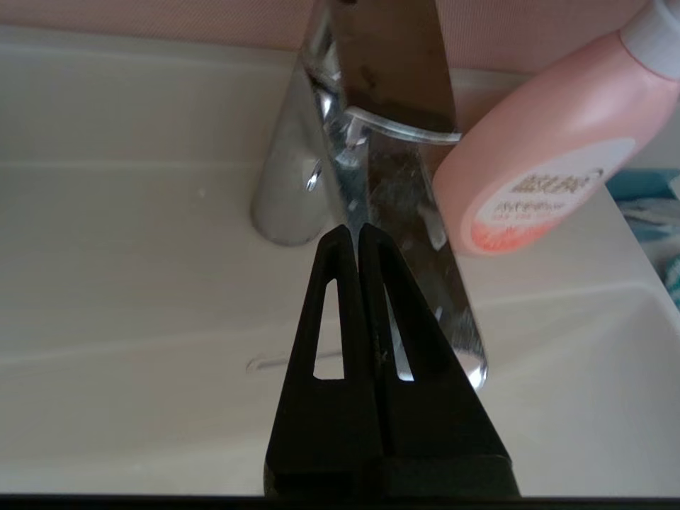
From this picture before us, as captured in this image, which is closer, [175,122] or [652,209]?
[175,122]

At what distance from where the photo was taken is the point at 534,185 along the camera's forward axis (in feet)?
0.841

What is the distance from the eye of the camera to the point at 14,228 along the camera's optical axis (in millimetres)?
246

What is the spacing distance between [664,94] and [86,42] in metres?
0.273

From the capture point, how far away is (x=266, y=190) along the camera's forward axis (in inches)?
10.34

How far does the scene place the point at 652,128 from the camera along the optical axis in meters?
0.230

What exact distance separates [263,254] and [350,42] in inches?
6.56

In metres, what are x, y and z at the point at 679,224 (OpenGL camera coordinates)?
(0.274, 0.024, -0.385)

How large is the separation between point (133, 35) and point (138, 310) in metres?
0.145

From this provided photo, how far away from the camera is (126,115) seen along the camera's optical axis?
9.82 inches

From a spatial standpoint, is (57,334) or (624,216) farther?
(624,216)

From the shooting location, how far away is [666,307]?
0.360m

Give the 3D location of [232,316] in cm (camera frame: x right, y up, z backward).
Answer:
(-6.3, -3.6, -26.3)

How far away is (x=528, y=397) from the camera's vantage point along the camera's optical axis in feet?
1.285

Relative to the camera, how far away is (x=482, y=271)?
332 mm

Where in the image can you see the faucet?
(377, 142)

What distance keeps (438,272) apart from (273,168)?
13.0 centimetres

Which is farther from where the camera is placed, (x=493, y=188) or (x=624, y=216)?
(x=624, y=216)
